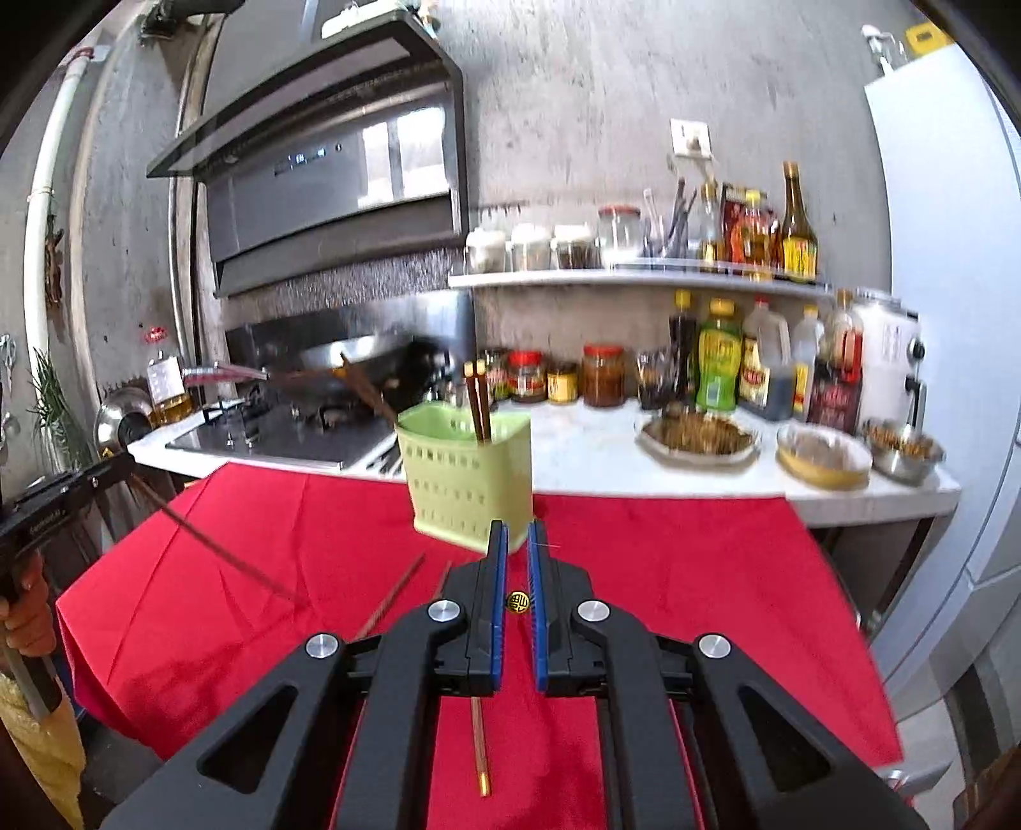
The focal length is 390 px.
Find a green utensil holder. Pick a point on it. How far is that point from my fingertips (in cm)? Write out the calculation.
Where the fingertips would meet: pixel (518, 544), depth ≈ 12.9 cm
Green utensil holder: pixel (462, 482), depth ≈ 40.1 cm
Forward = object depth − fingertip depth = 40.1 − 12.9 = 27.2 cm
Right of the fingertips ≈ -5.5 cm
Down from the fingertips ≈ 1.2 cm
Total distance = √(forward² + right² + down²) = √(27.2² + (-5.5)² + 1.2²) = 27.8 cm
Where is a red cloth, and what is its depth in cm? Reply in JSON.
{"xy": [767, 597], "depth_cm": 30.6}
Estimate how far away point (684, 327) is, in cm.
76.6
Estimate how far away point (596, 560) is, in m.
0.40
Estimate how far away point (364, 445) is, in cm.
69.8
